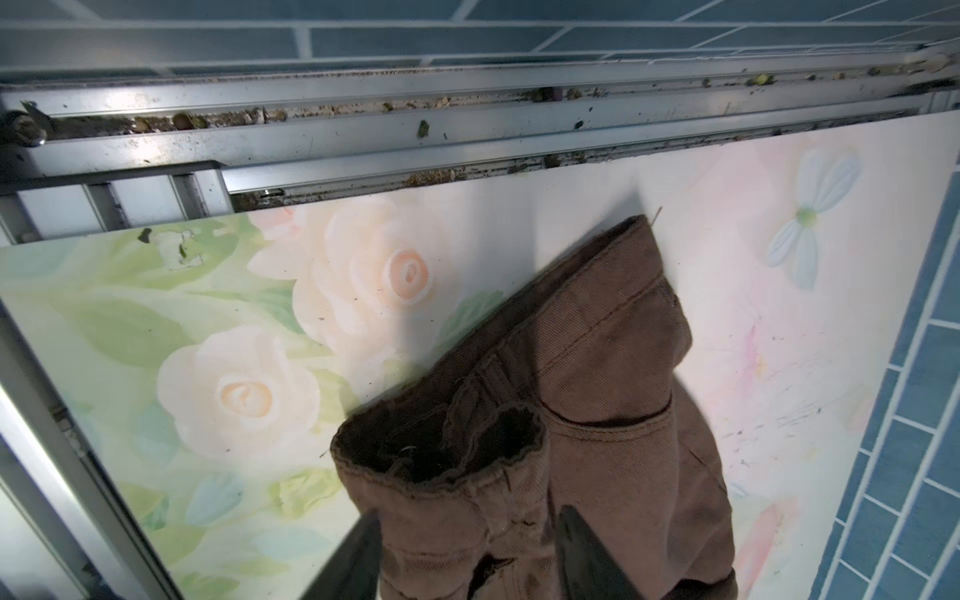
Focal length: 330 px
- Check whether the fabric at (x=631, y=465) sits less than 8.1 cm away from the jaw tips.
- no
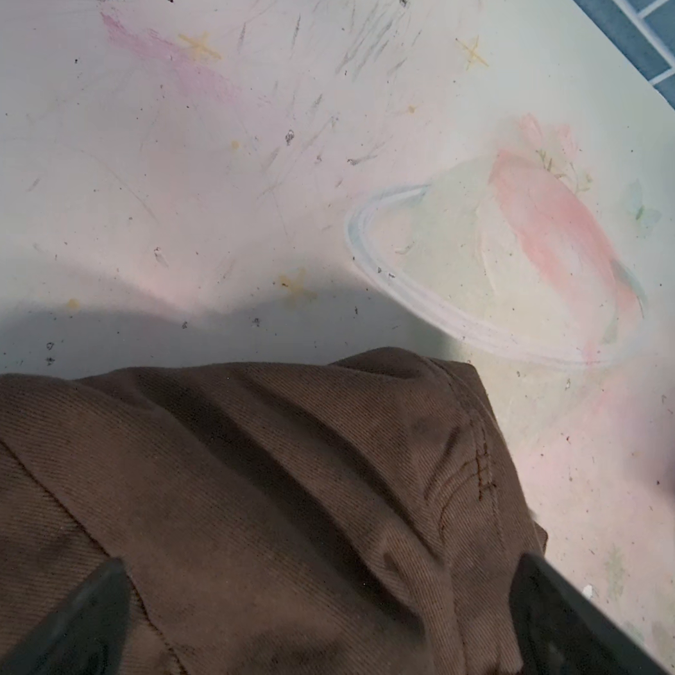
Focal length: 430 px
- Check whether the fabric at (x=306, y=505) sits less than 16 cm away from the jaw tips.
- yes
